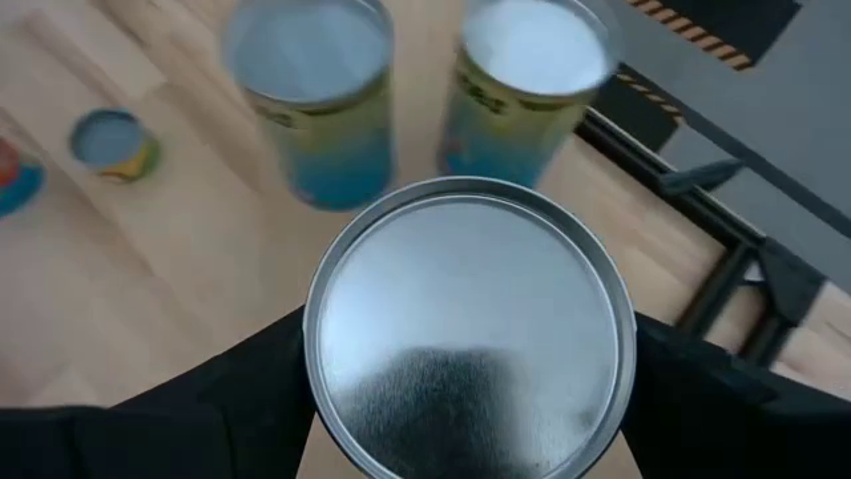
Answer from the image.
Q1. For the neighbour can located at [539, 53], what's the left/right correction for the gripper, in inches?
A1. right 1.5 inches

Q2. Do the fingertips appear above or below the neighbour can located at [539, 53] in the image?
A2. below

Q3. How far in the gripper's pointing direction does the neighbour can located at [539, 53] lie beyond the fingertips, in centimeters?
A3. 10.0 centimeters

